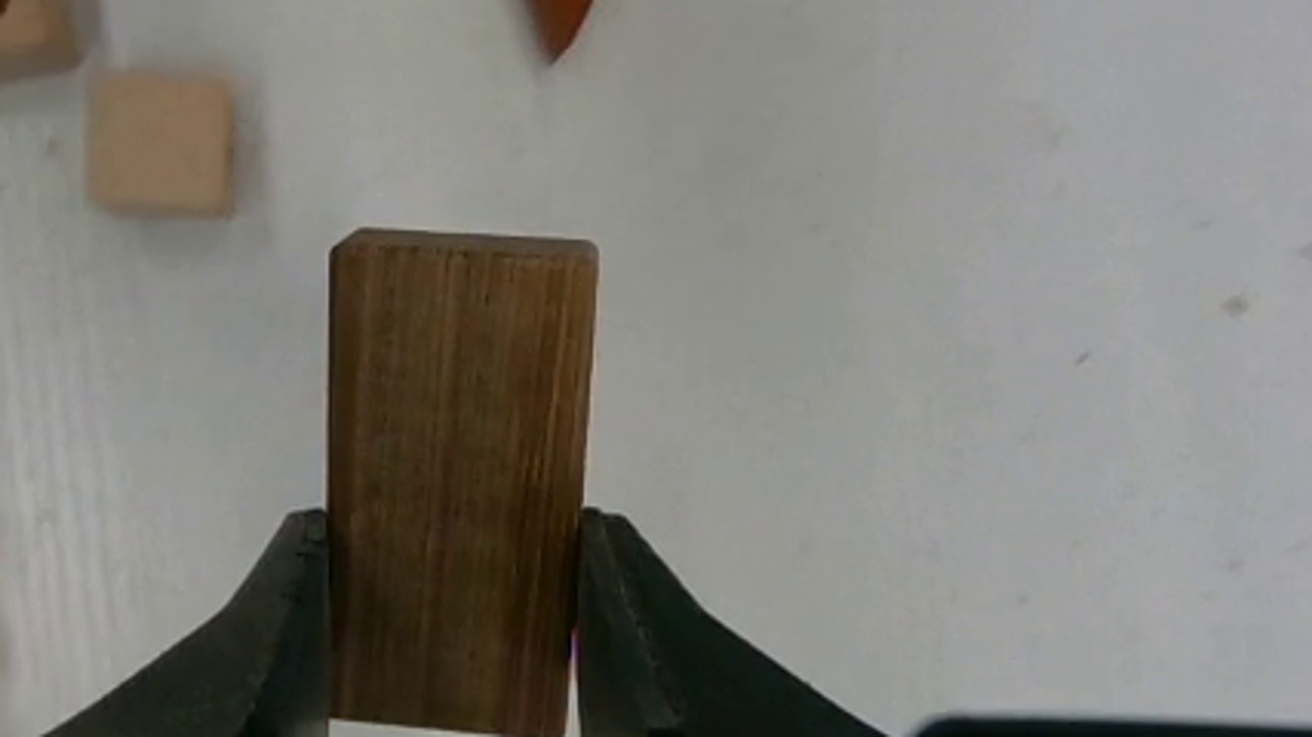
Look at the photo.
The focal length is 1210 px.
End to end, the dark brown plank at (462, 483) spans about 0.057 meters.
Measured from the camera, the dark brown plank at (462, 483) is 0.138 meters away.
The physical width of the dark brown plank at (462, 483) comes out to 0.029 meters.
